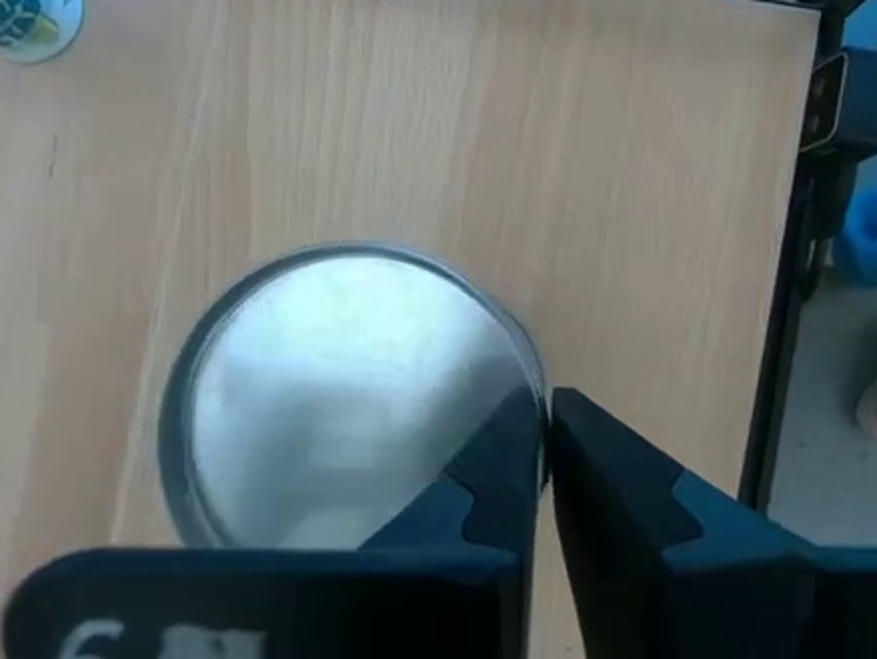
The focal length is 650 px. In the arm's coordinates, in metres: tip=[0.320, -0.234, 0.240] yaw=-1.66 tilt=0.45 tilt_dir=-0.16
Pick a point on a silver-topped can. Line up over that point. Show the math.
Silver-topped can: pixel (329, 409)
Spot straight below the gripper: (495, 394)
Offset right in the picture ~ -0.037 m
Offset up in the picture ~ 0.000 m
Picture right, in the arm's axes = (cos(yaw), sin(yaw)) = (cos(-1.66), sin(-1.66)) = (-0.089, -0.996)
Picture up, in the arm's axes = (-sin(yaw), cos(yaw)) = (0.996, -0.089)
Move = offset right * picture right + offset up * picture up = -0.037 * (-0.089, -0.996) + 0.000 * (0.996, -0.089) = (0.003, 0.037) m
Goal = tip + move = (0.320, -0.234) + (0.003, 0.037) = (0.323, -0.197) m
Distance to move = sqrt(0.003**2 + 0.037**2) = 0.037 m
Lined up before the move (within 0.02 m)? 0.037 >= 0.02, so no
